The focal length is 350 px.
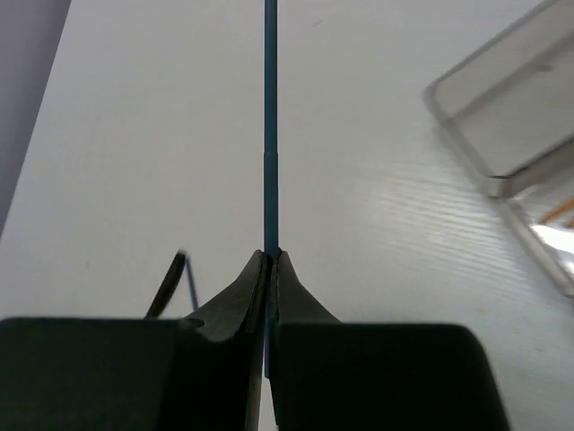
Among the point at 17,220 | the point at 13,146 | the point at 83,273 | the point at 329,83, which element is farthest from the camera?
the point at 13,146

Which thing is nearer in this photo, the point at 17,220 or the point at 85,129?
the point at 85,129

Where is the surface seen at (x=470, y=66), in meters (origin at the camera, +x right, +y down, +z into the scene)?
(0.125, -0.105, 0.237)

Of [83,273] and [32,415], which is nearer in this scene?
[32,415]

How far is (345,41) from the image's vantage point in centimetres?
33.5

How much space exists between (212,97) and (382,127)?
20.8 cm

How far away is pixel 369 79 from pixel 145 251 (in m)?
0.309

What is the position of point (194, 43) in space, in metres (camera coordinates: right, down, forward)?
(-0.117, -0.223, 0.439)

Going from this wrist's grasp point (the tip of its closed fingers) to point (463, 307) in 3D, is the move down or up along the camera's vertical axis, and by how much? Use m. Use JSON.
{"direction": "down", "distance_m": 0.046}

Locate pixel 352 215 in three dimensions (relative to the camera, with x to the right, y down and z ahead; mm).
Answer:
(56, -5, 303)

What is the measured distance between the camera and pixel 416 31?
0.997ft

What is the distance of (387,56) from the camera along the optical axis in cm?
31.3

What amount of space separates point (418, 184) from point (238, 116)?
0.679 ft

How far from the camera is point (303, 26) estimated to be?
14.26 inches

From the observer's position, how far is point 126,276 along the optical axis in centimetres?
42.4

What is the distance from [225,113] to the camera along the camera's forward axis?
0.393 m

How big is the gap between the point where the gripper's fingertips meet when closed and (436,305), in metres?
0.168

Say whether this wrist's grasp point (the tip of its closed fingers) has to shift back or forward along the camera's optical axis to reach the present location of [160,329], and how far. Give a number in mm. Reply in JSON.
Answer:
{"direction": "back", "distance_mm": 116}

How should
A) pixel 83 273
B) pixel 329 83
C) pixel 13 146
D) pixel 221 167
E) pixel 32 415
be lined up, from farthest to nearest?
pixel 13 146 > pixel 83 273 > pixel 221 167 > pixel 329 83 > pixel 32 415

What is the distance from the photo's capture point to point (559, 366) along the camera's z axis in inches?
8.73

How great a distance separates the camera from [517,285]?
0.240 metres

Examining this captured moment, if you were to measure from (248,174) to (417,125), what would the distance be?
0.167 meters

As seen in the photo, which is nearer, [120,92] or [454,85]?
[454,85]

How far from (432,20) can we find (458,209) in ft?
0.549

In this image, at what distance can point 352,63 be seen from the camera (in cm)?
32.8

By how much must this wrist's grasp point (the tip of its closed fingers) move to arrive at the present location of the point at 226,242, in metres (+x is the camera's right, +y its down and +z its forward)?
(-0.056, 0.006, 0.212)

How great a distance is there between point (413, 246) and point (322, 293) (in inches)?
3.32
